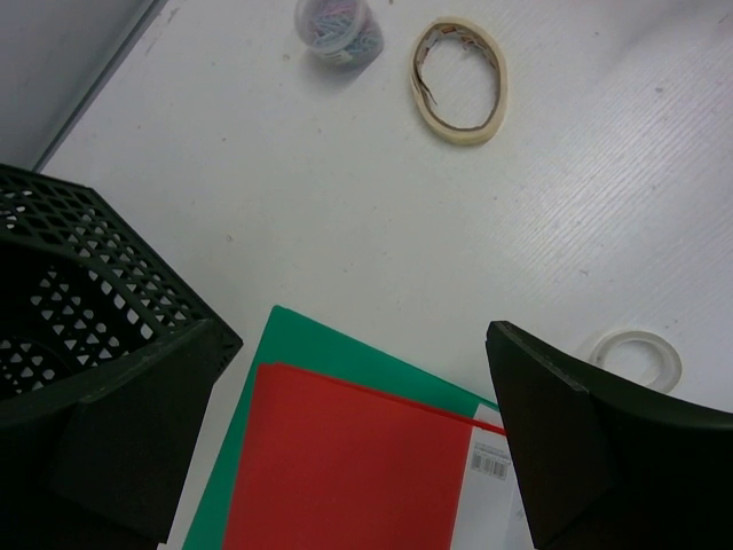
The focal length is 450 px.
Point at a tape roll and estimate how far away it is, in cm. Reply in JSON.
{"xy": [447, 28], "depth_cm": 36.8}
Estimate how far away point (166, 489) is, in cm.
11.2
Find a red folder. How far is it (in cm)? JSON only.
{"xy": [349, 466], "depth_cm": 36.5}
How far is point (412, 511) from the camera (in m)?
0.339
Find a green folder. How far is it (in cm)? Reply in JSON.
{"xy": [296, 340], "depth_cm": 40.4}
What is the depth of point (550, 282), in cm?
34.0
